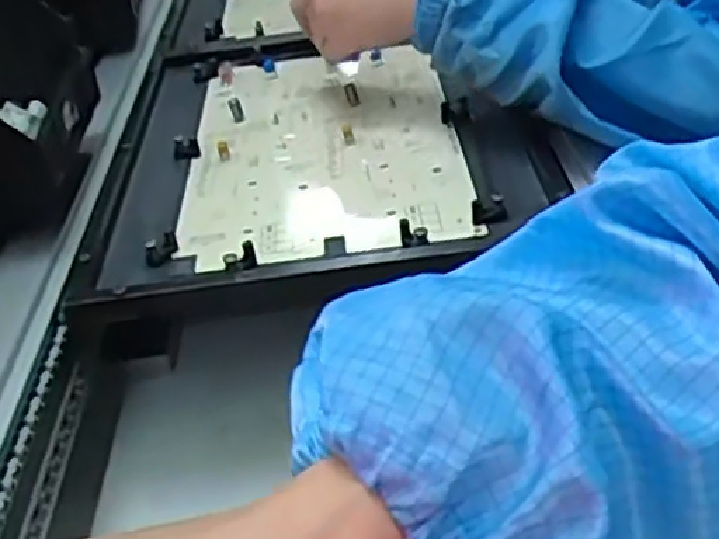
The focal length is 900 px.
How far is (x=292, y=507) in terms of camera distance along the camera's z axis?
0.718 ft

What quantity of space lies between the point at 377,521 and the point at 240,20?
652mm

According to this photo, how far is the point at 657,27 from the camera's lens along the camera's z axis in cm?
48.8

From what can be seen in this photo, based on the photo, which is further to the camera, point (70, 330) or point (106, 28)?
point (106, 28)

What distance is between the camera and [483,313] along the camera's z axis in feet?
0.745

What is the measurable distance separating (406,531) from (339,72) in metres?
0.499

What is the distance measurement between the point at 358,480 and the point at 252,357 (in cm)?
35.7

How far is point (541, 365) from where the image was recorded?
217 mm

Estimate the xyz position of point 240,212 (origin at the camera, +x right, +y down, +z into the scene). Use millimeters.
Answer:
(-69, -33, 528)

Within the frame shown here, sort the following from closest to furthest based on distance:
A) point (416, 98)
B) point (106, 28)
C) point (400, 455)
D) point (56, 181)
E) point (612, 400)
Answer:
point (400, 455), point (612, 400), point (56, 181), point (416, 98), point (106, 28)

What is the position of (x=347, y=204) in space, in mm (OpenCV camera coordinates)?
(-7, -38, 523)

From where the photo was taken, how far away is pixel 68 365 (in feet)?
1.514

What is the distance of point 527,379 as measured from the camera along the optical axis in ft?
0.726

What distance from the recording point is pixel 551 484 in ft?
0.682

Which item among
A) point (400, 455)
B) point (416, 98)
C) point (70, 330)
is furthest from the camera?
point (416, 98)

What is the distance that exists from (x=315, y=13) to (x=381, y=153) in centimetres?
9.7

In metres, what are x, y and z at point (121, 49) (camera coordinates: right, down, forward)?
(-0.191, -0.177, 0.736)

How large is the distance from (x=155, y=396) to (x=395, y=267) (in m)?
0.204

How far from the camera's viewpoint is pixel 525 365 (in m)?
0.221

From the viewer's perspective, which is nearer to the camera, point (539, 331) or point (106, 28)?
point (539, 331)

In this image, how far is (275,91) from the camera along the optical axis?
2.165ft

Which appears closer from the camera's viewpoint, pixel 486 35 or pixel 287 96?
pixel 486 35

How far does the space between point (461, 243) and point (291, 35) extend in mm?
331
